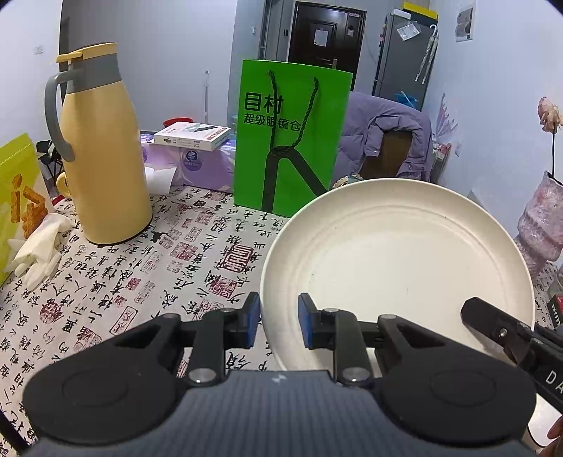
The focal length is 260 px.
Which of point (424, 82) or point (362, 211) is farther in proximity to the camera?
point (424, 82)

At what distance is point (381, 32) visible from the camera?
124.04 inches

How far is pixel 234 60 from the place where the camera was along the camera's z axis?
2.264m

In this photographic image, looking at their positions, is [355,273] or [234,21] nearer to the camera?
[355,273]

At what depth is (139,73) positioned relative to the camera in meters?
2.353

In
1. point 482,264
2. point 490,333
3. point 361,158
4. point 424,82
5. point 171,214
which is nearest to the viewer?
point 490,333

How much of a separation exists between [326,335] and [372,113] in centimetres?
108.3

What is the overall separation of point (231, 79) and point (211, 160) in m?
2.380

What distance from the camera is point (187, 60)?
221.0cm

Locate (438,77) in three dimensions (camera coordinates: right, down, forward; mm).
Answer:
(1556, -1540, 1895)

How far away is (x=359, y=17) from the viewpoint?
10.253ft

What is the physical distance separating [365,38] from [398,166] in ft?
12.828

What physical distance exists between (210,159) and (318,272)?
1.279 ft

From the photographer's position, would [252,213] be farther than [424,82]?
No

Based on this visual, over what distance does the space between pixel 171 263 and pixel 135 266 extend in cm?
5.8

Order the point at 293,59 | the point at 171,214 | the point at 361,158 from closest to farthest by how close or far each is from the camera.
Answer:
the point at 171,214
the point at 361,158
the point at 293,59

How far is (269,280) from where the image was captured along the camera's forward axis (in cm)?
17.1

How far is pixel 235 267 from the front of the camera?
1.248 ft

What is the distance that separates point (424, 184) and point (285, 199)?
0.302 m

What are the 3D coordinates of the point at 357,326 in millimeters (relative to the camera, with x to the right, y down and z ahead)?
(27, 33, 86)

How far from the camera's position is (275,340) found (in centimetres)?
14.1

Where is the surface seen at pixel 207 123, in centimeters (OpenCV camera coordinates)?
(-78.9, -120.4, 261.4)

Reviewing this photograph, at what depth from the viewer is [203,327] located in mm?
85
